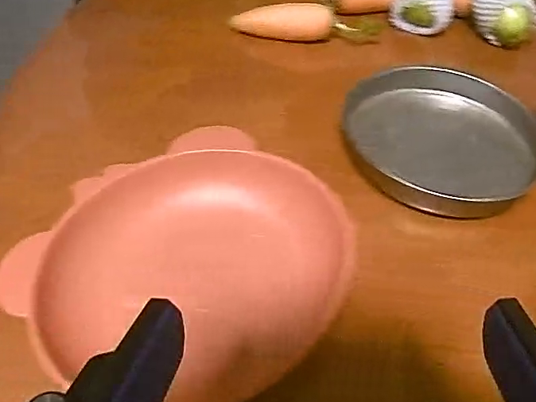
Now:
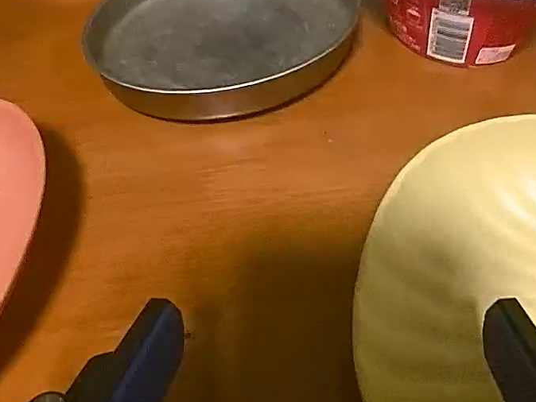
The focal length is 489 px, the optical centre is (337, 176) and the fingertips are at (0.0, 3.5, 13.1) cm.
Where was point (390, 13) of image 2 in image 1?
out of view
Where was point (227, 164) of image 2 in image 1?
[446, 253]
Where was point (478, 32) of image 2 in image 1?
out of view
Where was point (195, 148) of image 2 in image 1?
[422, 233]
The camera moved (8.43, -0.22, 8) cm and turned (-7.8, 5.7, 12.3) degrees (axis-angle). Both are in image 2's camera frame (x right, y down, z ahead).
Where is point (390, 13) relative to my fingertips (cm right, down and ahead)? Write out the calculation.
Same point in image 1: out of view, so can't triangulate
Estimated depth ≈ 23.2 cm
Right of the camera ≈ 2.6 cm
Down from the camera ≈ -8.1 cm
From the fingertips = (right, down, depth) − fingertips = (2.6, -8.1, 23.2) − (0.0, 3.5, 13.1) = (2.6, -11.6, 10.1) cm
Between the fingers? no
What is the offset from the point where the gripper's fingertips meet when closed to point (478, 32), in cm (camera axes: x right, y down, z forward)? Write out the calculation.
Same point in image 1: out of view, so can't triangulate
Estimated depth ≈ 20.6 cm
Right of the camera ≈ 6.3 cm
Down from the camera ≈ -6.5 cm
From the fingertips = (right, down, depth) − fingertips = (6.3, -6.5, 20.6) − (0.0, 3.5, 13.1) = (6.3, -10.0, 7.5) cm
Between the fingers? no
